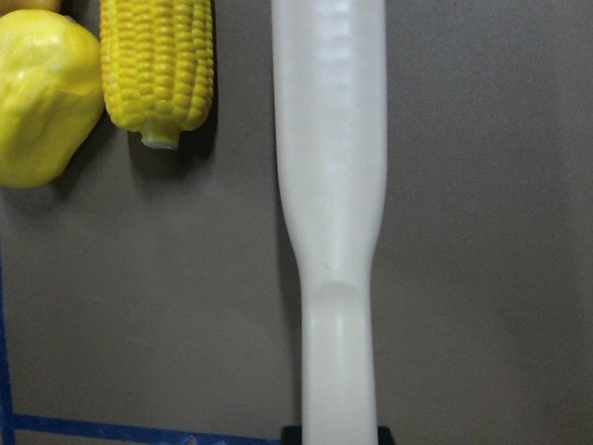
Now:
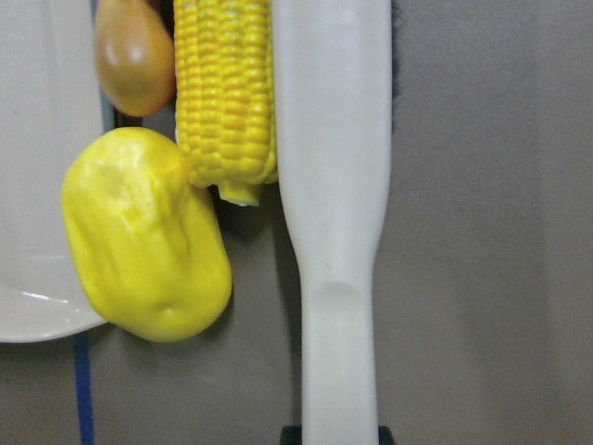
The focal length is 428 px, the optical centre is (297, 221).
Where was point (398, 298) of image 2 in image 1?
[241, 225]
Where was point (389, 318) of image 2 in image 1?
[234, 242]
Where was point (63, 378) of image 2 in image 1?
out of view
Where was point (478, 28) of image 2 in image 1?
out of view
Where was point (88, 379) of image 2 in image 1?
out of view
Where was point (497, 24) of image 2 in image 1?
out of view
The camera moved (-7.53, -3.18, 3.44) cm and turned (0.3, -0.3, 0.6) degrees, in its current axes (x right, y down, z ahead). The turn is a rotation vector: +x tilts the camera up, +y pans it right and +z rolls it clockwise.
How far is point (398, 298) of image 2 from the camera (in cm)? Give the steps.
Match in image 1: (241, 225)
Lens distortion: small
Without the rotation = (241, 225) rotated by (-0.3, 0.3, -0.6) degrees = (243, 228)
Parallax in x = 243 - 398 = -155 px
Pixels from centre = 243 - 297 = -54 px
Depth = (focal length * move right - pixels from centre * move ahead) / parallax = (428 * (-7.53) - (-54) * 3.44) / (-155) = (-3222.84 - (-185.76)) / (-155) = -3037.08 / (-155) = 19.6 cm
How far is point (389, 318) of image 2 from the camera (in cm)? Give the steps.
Match in image 1: (234, 242)
Lens distortion: small
Without the rotation = (234, 242) rotated by (-0.3, 0.3, -0.6) degrees = (237, 245)
Parallax in x = 237 - 389 = -152 px
Pixels from centre = 237 - 297 = -60 px
Depth = (focal length * move right - pixels from centre * move ahead) / parallax = (428 * (-7.53) - (-60) * 3.44) / (-152) = (-3222.84 - (-206.4)) / (-152) = -3016.44 / (-152) = 19.8 cm
